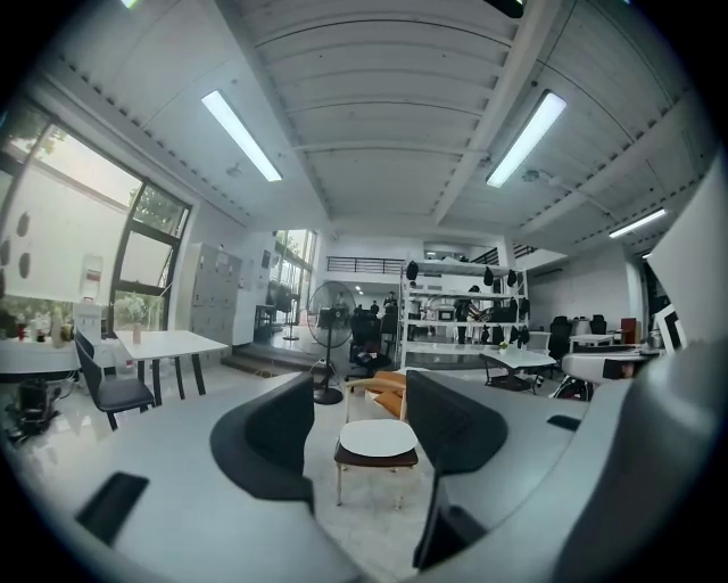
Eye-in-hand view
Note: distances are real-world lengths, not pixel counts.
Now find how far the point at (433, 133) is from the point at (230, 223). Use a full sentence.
As the crow flies, the point at (230, 223) to the point at (433, 133) is 4.09 m.
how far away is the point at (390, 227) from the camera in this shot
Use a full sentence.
The point at (390, 227) lies at roughly 3.35 m from the camera.
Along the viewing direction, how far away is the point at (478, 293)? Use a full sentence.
The point at (478, 293) sits 2.47 m from the camera.
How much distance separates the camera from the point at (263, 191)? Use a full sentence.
The range from the camera to the point at (263, 191) is 2.74 m.
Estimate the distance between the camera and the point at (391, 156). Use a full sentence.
The camera's distance to the point at (391, 156) comes out to 1.96 m.
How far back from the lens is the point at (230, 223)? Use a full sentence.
The point at (230, 223) lies at roughly 3.17 m from the camera.
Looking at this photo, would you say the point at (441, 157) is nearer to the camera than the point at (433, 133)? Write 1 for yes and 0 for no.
0
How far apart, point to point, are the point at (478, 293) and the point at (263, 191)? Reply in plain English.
Straight-line distance, the point at (478, 293) to the point at (263, 191): 4.14 m.
